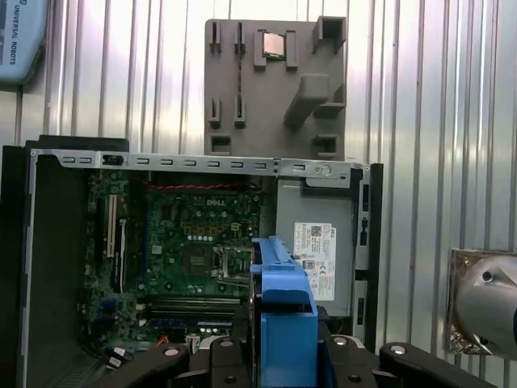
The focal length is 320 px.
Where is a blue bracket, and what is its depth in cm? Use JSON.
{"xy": [287, 329], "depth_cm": 11.6}
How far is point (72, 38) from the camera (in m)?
0.470
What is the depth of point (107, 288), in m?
0.450
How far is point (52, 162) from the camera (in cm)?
33.3
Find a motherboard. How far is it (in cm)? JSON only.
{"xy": [167, 262], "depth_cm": 45.4}
